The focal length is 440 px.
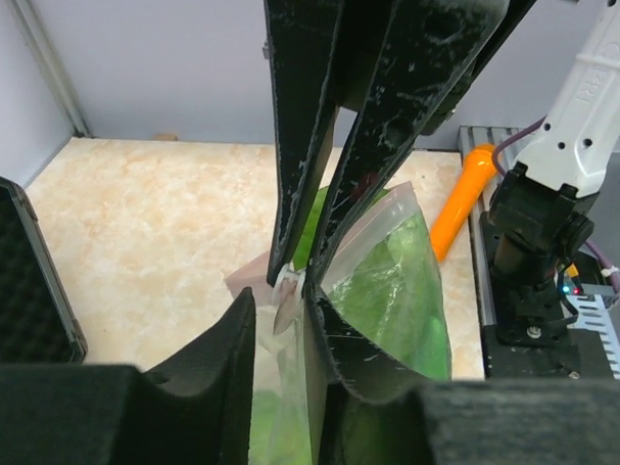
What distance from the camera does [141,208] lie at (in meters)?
0.662

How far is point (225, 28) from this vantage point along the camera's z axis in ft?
2.302

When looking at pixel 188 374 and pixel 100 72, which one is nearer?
pixel 188 374

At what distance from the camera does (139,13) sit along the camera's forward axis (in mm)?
702

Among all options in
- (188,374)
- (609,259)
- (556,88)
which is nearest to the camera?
(188,374)

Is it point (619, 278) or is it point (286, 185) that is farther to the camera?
point (619, 278)

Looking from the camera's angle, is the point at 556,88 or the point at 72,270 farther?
the point at 556,88

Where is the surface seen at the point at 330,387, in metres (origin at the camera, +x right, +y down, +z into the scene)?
(0.003, 0.024, 0.070)

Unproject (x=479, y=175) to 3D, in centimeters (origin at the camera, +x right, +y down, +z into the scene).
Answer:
(22.9, -7.8, 61.7)

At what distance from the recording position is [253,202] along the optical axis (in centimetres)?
65.8

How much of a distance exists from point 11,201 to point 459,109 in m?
0.658

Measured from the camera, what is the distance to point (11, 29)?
69.5 centimetres

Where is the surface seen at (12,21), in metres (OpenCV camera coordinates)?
(-0.493, -0.349, 0.697)

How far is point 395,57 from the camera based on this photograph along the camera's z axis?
0.345ft

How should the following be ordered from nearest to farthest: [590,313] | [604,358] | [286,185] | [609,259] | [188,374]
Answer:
[188,374]
[286,185]
[604,358]
[590,313]
[609,259]

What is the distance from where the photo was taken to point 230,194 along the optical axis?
0.674m

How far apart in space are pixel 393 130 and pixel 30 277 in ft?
1.453

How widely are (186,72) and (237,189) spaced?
25.6 cm

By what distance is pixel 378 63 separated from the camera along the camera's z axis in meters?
0.108

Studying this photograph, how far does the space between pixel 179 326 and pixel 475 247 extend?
1.237ft

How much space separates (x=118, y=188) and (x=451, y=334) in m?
0.544

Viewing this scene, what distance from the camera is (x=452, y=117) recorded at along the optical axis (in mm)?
757

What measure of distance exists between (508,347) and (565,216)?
0.488 ft
